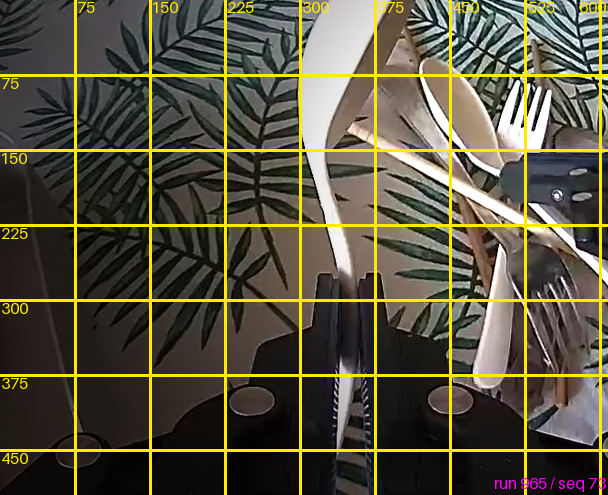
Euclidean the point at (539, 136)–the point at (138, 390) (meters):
0.221
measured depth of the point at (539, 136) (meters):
0.259
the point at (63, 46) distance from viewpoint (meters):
0.285
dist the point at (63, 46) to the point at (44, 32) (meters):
0.020
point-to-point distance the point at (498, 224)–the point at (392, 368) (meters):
0.169
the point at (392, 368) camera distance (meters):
0.094
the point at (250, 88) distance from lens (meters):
0.272
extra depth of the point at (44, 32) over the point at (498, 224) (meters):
0.045
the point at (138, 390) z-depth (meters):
0.216
